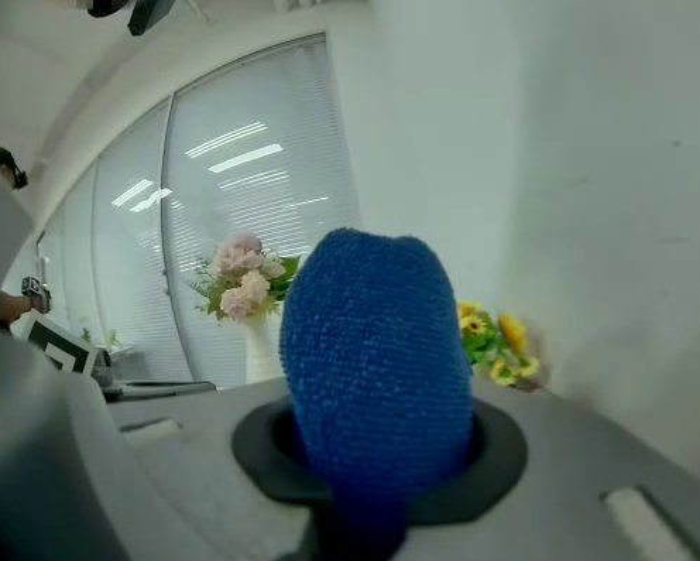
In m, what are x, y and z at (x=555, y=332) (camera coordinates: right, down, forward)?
(0.282, 0.083, 0.216)

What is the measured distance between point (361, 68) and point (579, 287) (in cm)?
124.4

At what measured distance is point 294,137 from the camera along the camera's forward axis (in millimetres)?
865

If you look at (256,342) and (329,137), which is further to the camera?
(329,137)

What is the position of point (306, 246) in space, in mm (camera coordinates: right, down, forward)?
(-185, -142, 901)

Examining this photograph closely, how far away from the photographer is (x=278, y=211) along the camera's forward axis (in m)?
0.90

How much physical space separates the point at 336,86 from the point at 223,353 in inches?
55.97

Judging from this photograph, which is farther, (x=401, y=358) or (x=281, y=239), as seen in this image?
(x=281, y=239)

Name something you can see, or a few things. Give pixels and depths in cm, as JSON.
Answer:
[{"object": "cloth", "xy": [377, 365], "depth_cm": 5.6}]

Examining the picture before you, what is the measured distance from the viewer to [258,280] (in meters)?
0.30

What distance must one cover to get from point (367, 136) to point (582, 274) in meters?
0.91

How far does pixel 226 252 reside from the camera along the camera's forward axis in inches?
12.46

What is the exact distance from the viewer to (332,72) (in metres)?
0.82

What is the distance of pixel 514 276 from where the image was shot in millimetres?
297

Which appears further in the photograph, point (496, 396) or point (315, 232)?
point (315, 232)

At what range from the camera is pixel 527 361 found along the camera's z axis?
0.769 feet

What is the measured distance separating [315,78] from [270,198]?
2.257 feet

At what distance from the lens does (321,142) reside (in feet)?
2.78
